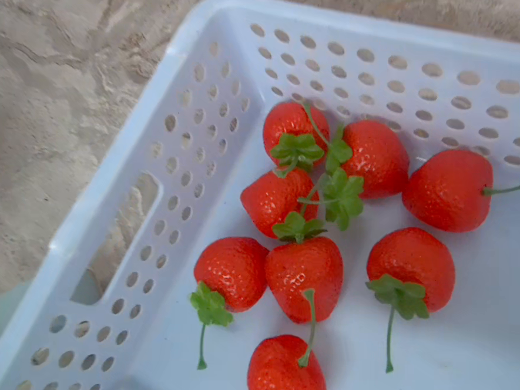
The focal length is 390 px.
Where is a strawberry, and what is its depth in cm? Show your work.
Pixel: (231, 262)
Edges: (191, 302), (253, 304)
Apparent size = √((253 - 191)² + (304 - 302)²) = 62 px
Actual size ≈ 3.4 cm
Depth = focal length · actual size / apparent size = 390 · 3.4 / 62 = 21.4 cm
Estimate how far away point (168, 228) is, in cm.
22.2
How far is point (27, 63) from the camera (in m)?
0.380
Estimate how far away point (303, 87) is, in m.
0.226
